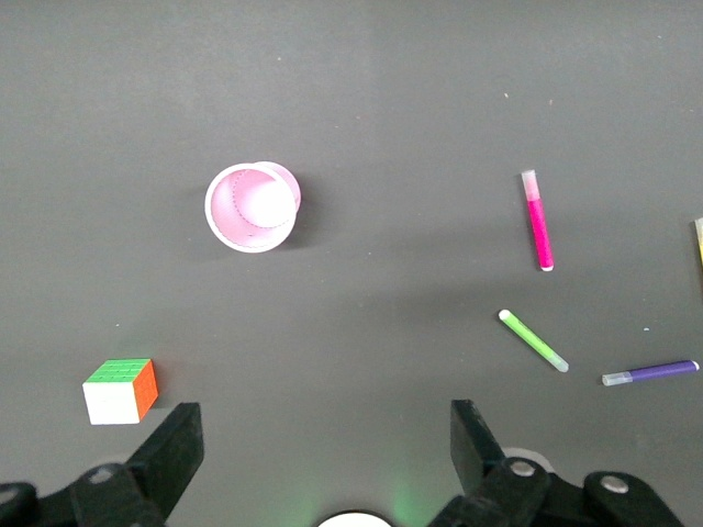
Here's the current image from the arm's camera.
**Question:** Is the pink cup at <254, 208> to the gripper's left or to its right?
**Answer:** left

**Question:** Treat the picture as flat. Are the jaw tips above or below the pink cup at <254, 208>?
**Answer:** below

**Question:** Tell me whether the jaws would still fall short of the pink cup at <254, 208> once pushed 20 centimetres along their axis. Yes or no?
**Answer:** yes

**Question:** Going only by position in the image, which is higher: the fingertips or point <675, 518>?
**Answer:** the fingertips

